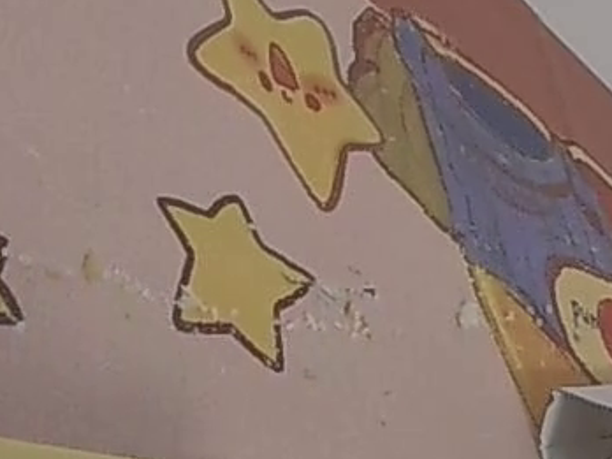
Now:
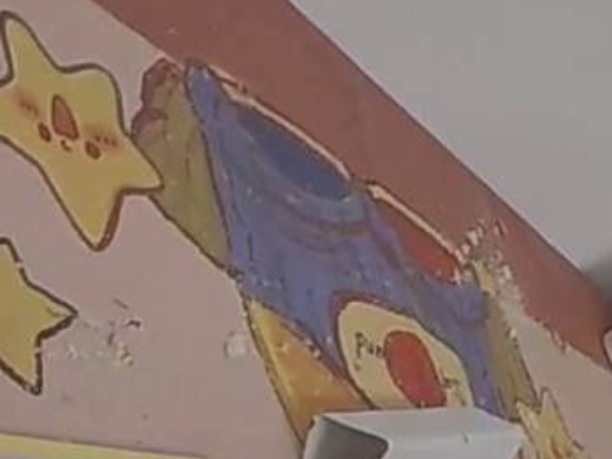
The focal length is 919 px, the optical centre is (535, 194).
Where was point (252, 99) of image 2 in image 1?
[454, 52]
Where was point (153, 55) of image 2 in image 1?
[361, 3]
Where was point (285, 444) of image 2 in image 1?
[520, 423]
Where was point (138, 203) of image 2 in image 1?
[361, 159]
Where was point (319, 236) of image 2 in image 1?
[529, 198]
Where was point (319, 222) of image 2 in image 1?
[527, 183]
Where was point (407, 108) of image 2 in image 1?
[591, 66]
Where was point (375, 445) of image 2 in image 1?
out of view
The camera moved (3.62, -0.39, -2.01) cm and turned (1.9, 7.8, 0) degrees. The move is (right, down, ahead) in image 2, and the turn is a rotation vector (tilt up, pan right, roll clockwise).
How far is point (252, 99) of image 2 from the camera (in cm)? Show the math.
In image 1: (454, 52)
Lens distortion: too large to triangulate
Estimated depth ≈ 35.2 cm
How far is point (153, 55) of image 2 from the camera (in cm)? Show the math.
In image 1: (361, 3)
Lens distortion: too large to triangulate
Estimated depth ≈ 29.7 cm
